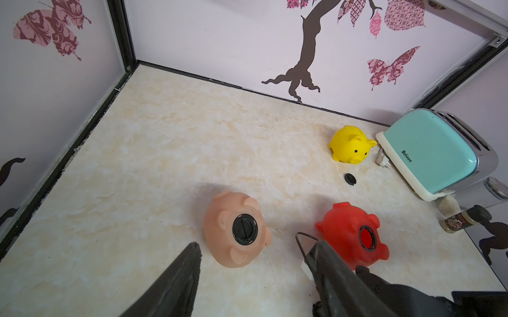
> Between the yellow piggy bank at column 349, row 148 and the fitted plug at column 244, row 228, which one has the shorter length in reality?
The fitted plug
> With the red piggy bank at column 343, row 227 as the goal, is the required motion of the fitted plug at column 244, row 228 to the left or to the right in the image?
Right
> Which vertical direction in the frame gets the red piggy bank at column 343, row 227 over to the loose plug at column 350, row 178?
Up
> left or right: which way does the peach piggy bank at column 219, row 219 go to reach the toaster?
Right
